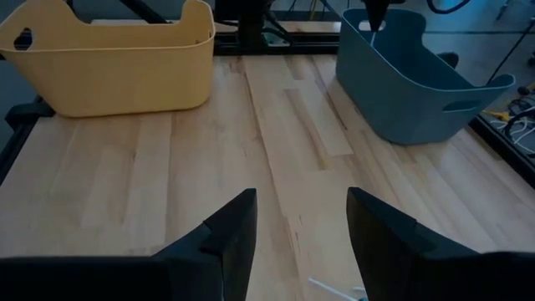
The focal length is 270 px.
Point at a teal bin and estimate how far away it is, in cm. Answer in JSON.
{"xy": [416, 100], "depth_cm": 36.6}
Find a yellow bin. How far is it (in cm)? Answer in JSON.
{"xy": [101, 69], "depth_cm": 35.6}
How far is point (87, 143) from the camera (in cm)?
38.6
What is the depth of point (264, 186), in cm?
36.3
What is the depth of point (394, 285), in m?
0.07
